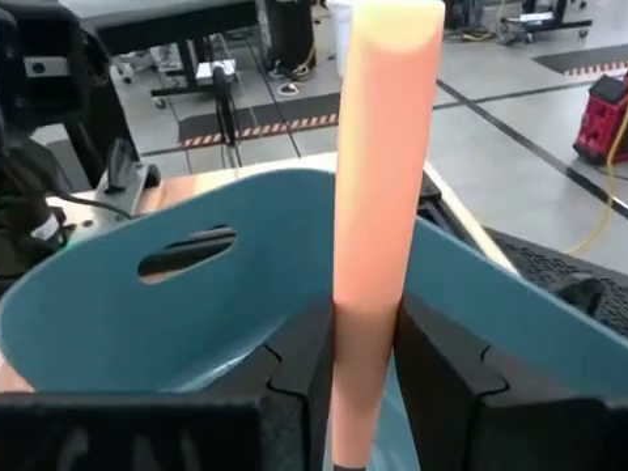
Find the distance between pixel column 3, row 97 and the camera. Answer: 207 mm
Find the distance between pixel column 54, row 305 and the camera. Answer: 206 mm
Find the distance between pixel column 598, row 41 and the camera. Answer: 3322 mm
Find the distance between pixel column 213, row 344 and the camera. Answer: 281 mm
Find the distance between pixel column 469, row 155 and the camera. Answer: 2136 mm
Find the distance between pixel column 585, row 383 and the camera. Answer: 159 mm
